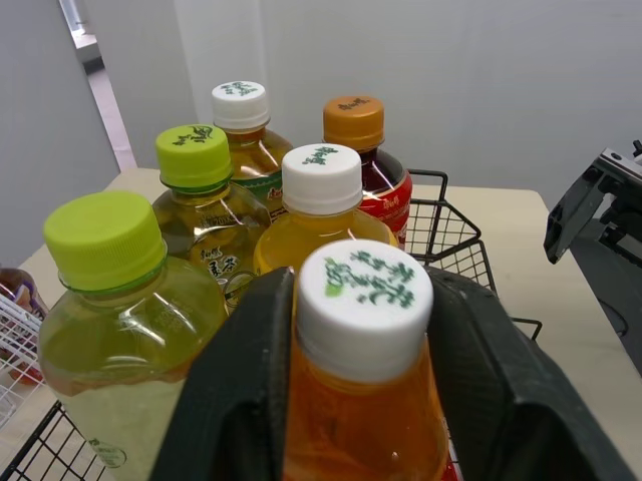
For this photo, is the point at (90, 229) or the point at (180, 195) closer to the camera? The point at (90, 229).
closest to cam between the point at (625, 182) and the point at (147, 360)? The point at (147, 360).
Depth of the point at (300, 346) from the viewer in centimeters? 8.8 cm.
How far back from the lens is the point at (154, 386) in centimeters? 13.6 cm.
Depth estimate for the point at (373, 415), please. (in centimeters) 8.8 cm.
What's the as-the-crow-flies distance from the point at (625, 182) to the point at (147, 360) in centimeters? 24.8 cm.
